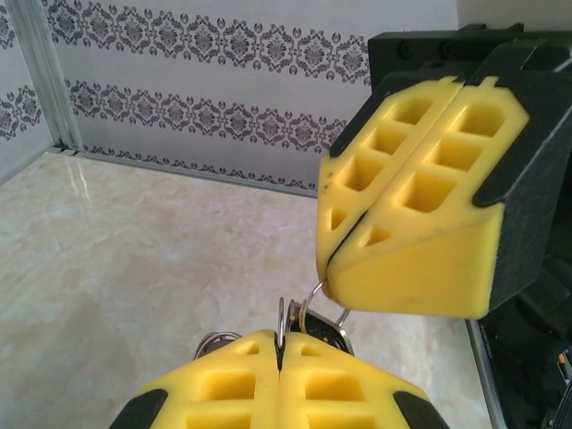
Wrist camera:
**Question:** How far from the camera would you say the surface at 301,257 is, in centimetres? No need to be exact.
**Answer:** 50

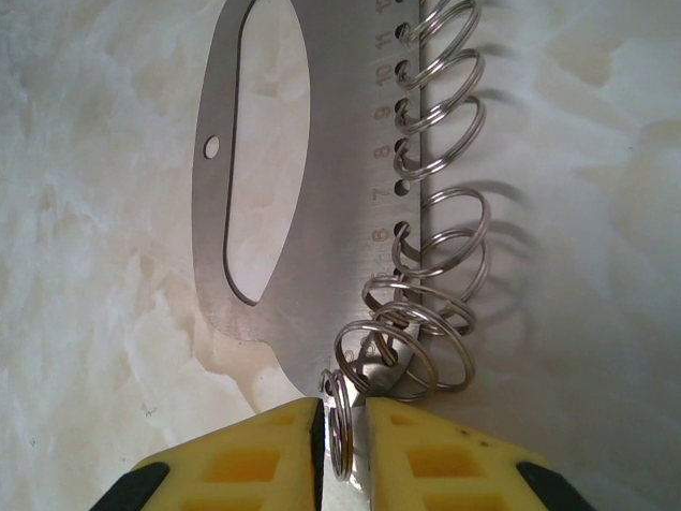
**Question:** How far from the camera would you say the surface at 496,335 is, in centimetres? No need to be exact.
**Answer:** 8

